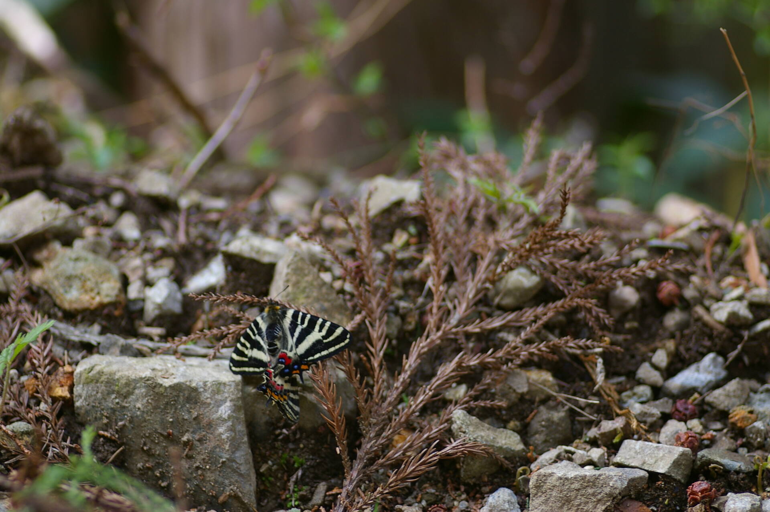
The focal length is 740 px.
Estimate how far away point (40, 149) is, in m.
0.465
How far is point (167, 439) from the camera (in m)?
0.342
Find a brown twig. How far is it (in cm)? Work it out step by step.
Location: (751, 128)
Endpoints: (725, 30), (734, 229)
Apparent size = sqrt((734 - 725)^2 + (229 - 30)^2) = 199 px
True size: about 10.7 cm
Depth = focal length * true size / apparent size = 740 * 10.7 / 199 = 39.8 cm
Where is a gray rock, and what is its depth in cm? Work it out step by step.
Location: (80, 280)
Endpoints: (31, 272), (122, 287)
Apparent size = sqrt((122 - 31)^2 + (287 - 272)^2) = 92 px
True size: about 5.0 cm
Depth = focal length * true size / apparent size = 740 * 5.0 / 92 = 40.2 cm
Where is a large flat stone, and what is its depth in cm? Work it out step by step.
Location: (655, 458)
Endpoints: (617, 451), (691, 465)
Apparent size = sqrt((691 - 617)^2 + (465 - 451)^2) = 75 px
True size: about 3.4 cm
Depth = focal length * true size / apparent size = 740 * 3.4 / 75 = 33.5 cm
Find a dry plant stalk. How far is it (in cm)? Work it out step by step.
Location: (456, 306)
Endpoints: (336, 510), (585, 146)
Apparent size = sqrt((585 - 336)^2 + (510 - 146)^2) = 441 px
True size: about 22.5 cm
Depth = focal length * true size / apparent size = 740 * 22.5 / 441 = 37.8 cm
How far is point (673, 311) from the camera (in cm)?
40.8
